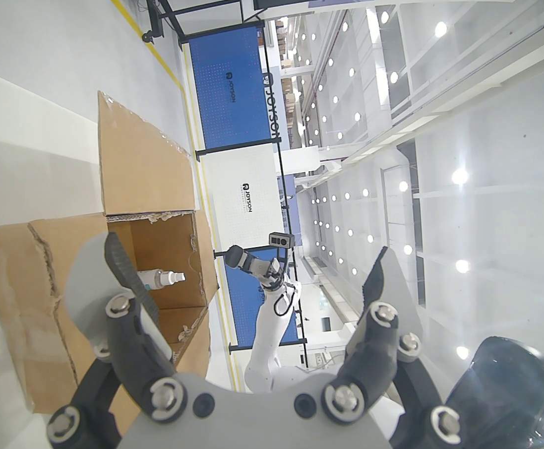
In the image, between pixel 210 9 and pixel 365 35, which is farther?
pixel 365 35

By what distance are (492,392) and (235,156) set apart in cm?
319.3

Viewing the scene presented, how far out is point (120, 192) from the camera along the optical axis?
0.808 feet

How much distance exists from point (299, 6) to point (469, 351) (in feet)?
18.262

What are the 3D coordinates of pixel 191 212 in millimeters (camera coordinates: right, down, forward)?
(-176, -26, 510)

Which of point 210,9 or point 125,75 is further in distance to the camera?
point 210,9

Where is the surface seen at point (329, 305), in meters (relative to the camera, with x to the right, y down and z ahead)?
(1.526, 2.171, 6.300)

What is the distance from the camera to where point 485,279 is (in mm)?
3563

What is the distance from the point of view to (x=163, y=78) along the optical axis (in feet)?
8.133

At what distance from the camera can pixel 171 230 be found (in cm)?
52.0

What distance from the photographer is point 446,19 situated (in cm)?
343.5

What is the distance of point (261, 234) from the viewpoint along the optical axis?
3.250m

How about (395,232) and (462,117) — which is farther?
(395,232)

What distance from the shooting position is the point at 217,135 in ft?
10.558

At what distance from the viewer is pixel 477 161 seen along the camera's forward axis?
11.672 feet

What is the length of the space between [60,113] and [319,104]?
7364 mm

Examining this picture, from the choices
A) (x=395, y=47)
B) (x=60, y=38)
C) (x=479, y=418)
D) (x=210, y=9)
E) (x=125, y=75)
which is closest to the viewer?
(x=479, y=418)

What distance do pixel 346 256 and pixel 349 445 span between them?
731.1 centimetres

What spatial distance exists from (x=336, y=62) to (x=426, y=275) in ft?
17.533

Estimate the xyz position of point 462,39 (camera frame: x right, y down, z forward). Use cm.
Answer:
(266.8, -258.4, 330.8)

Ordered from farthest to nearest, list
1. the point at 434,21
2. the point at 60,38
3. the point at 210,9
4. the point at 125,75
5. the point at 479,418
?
the point at 434,21 > the point at 210,9 > the point at 125,75 > the point at 60,38 > the point at 479,418

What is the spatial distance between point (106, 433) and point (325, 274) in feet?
24.301

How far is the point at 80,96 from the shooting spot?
1.226m
